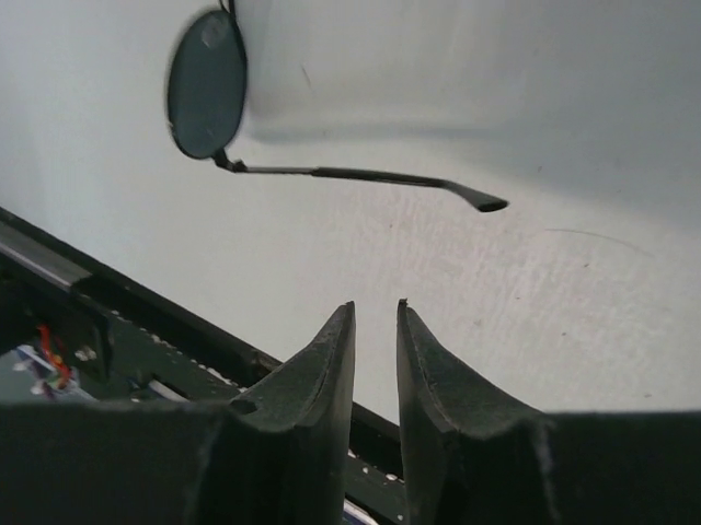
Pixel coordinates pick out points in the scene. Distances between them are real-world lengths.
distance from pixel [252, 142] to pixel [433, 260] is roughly 104 mm
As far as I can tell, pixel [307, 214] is 232 mm from the camera.
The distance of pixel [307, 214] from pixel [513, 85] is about 112 mm.
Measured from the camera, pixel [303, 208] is 232 mm away.
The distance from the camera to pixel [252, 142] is 231 mm.
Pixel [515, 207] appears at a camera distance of 180 mm.
